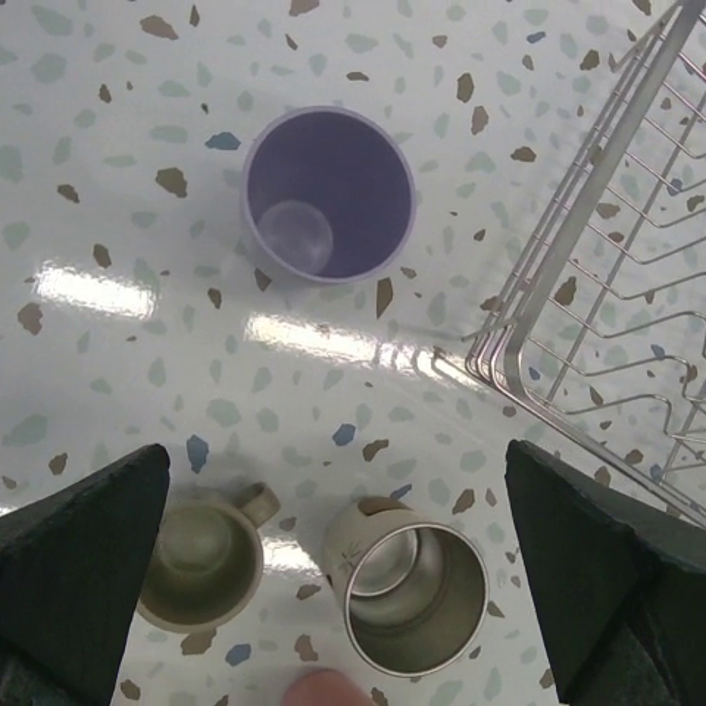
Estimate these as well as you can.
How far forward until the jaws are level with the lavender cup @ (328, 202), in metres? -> 0.217 m
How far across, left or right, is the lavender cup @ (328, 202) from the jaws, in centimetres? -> Left: 1.5 cm
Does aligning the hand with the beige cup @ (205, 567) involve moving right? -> No
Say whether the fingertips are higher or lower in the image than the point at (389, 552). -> Higher
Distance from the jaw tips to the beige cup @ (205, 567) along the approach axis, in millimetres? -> 48 mm
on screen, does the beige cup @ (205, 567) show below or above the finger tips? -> Below
